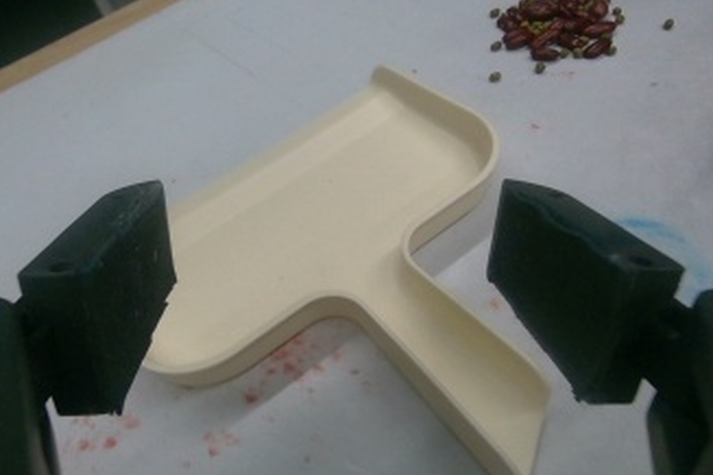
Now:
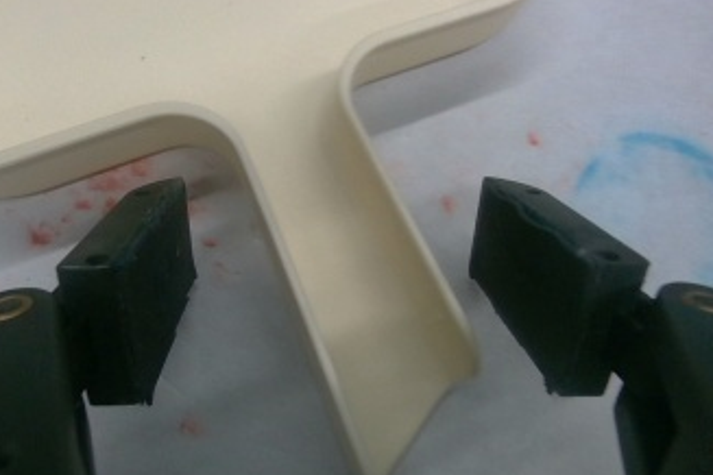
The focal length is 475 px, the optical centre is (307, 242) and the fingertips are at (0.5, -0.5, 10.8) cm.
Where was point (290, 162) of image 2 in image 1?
[388, 307]
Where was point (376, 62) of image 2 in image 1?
[420, 234]
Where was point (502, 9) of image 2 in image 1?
[483, 182]
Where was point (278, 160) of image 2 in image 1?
[380, 309]
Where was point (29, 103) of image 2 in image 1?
[223, 321]
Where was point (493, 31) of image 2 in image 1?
[482, 195]
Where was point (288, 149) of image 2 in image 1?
[385, 300]
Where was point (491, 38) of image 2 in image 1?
[482, 199]
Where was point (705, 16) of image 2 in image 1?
[611, 146]
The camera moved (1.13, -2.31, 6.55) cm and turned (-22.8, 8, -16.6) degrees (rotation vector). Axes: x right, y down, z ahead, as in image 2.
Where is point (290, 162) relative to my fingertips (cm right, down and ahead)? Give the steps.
In image 1: (388, 307)
Lens distortion: small
Without the rotation = (388, 307) rotated by (22.8, -8, 16.6) degrees = (328, 129)
Shift in x = 328 - 290 = 38 px
Pixels from centre = 328 - 307 = 21 px
Depth = (focal length · move right - pixels from centre · move ahead) / shift = (475 · 1.13 - 21 · 6.55) / 38 = (536.75 - 137.55) / 38 = 399.2 / 38 = 10.5 cm
Right of the camera = (x - centre x) · depth / focal length = (290 - 307) · 10.5 / 475 = -0.4 cm
Down from the camera = (y - centre y) · depth / focal length = (162 - 242) · 10.5 / 475 = -1.8 cm
From the fingertips = (right, down, depth) - fingertips = (-0.4, -1.8, 10.5) - (0.5, -0.5, 10.8) = (-0.9, -1.3, -0.3) cm
Is that point where the fingertips would close? maybe
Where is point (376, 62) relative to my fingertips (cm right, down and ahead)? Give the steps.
In image 1: (420, 234)
Lens distortion: small
Without the rotation = (420, 234) rotated by (22.8, -8, 16.6) degrees = (384, 64)
Shift in x = 384 - 376 = 8 px, too small to triangulate
Estimated depth ≈ 11.3 cm
Right of the camera = (x - centre x) · depth / focal length = (376 - 307) · 11.3 / 475 = 1.6 cm
Down from the camera = (y - centre y) · depth / focal length = (62 - 242) · 11.3 / 475 = -4.3 cm
From the fingertips = (right, down, depth) - fingertips = (1.6, -4.3, 11.3) - (0.5, -0.5, 10.8) = (1.1, -3.8, 0.5) cm
Is that point where the fingertips would close? no
